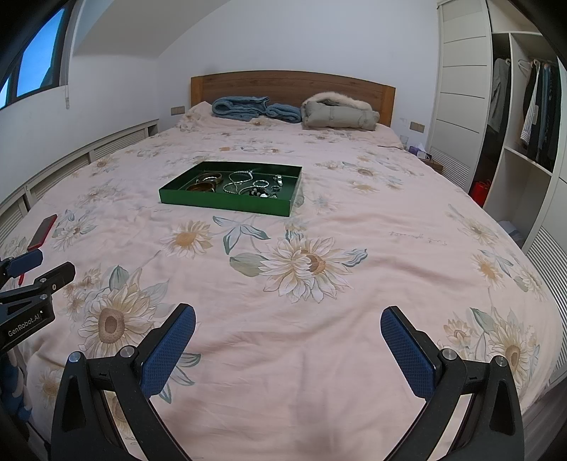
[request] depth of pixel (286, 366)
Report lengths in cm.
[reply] 19.2 centimetres.
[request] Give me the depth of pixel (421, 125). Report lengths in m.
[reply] 1.638 metres.
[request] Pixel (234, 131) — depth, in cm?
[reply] 122.3 centimetres.
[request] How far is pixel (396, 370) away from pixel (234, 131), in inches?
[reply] 55.5 inches.
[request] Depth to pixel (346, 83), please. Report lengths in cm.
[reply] 147.7 centimetres.
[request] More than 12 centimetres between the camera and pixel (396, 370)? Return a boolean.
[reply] True
